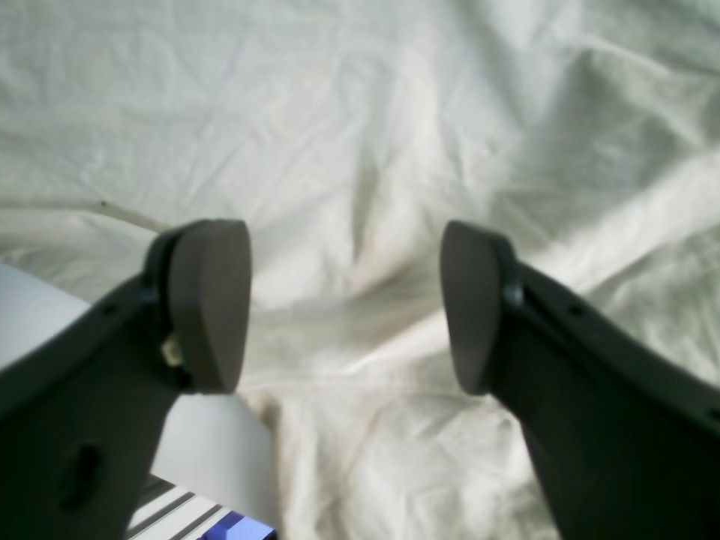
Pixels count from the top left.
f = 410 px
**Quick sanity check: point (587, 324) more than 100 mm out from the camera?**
No.

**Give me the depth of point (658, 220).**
16.2 cm.

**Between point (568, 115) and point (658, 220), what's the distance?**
5.5 cm.

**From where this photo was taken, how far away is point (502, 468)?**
17.8 cm.

